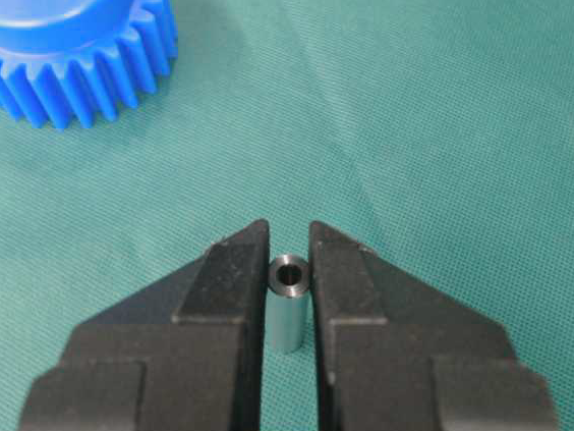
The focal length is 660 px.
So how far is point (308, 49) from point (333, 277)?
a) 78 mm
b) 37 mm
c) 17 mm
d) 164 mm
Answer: d) 164 mm
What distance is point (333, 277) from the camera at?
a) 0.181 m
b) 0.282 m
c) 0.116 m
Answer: c) 0.116 m
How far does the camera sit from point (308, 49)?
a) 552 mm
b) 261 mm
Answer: b) 261 mm
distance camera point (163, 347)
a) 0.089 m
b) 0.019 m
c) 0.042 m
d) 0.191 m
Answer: a) 0.089 m
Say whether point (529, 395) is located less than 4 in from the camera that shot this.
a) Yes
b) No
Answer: a) Yes
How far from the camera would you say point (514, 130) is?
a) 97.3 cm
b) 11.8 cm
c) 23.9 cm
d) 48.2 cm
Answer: c) 23.9 cm
